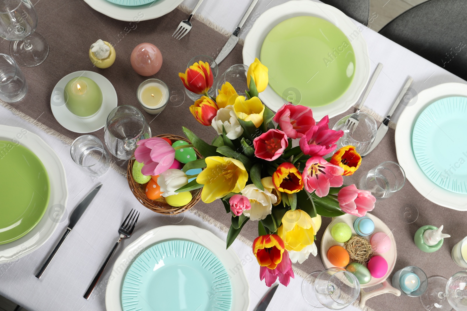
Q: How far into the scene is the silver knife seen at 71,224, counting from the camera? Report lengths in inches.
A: 32.1
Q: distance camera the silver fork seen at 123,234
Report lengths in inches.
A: 32.5
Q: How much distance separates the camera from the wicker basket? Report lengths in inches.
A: 31.2
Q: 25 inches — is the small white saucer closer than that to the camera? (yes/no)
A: no
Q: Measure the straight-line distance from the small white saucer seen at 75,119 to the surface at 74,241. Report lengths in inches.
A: 10.3
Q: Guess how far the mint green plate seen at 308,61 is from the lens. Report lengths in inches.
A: 34.2
